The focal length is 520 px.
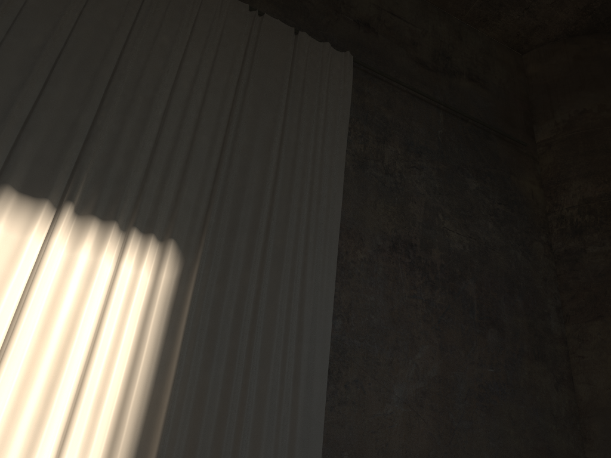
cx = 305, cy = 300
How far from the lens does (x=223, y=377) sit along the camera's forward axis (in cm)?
510

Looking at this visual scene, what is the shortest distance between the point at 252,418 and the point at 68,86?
408 cm

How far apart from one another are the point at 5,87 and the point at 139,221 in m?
1.94

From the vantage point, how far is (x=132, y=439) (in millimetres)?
4531

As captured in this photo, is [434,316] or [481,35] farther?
[481,35]

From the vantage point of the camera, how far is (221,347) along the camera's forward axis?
5.21 m

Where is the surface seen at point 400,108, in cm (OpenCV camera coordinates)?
(152, -307, 838)

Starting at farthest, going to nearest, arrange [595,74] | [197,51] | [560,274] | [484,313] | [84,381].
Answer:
[595,74] → [560,274] → [484,313] → [197,51] → [84,381]

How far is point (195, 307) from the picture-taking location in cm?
531

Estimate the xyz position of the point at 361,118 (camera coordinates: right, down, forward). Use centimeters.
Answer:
(85, -272, 787)

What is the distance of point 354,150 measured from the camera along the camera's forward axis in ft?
24.6

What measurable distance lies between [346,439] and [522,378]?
9.60 feet

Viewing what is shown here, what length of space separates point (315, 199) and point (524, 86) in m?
6.46

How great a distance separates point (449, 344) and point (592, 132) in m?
5.36

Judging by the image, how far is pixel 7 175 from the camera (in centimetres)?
495

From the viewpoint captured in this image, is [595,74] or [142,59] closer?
[142,59]

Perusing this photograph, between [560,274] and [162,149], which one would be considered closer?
[162,149]

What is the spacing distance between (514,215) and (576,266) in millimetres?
1236

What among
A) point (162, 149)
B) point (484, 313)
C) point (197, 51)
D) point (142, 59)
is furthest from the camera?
point (484, 313)

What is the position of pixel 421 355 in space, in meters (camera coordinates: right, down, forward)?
(1.44, 0.69, 6.49)

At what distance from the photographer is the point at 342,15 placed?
873 centimetres

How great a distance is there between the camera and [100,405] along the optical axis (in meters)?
4.51

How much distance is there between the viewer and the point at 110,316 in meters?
4.85
